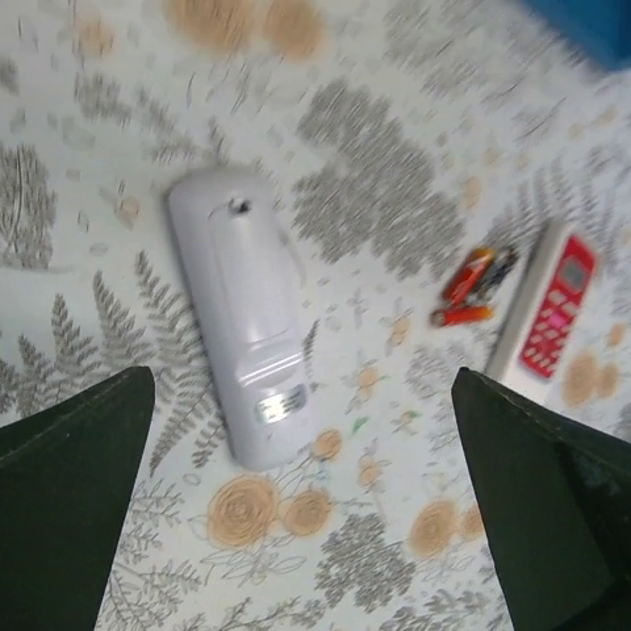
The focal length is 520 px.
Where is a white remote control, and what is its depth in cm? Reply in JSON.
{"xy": [220, 204], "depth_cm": 23.2}
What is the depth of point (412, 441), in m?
0.320
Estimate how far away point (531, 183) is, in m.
0.340
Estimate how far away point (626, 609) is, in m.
0.072
